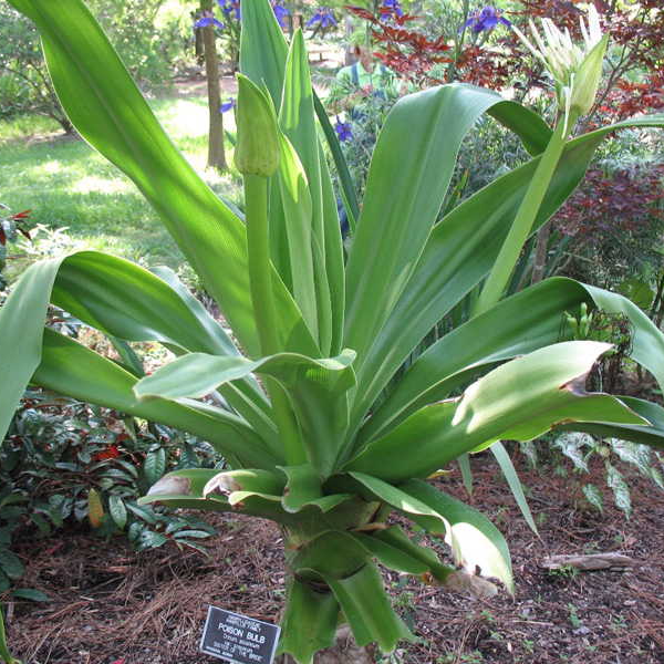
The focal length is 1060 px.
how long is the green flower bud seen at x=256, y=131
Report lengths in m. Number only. 0.13
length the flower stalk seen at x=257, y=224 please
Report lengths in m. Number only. 0.53
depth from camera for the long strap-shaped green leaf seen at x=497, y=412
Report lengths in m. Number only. 1.46
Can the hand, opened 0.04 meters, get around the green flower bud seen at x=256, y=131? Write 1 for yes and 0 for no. 0
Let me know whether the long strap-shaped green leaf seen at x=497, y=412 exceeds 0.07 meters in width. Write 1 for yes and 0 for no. 1
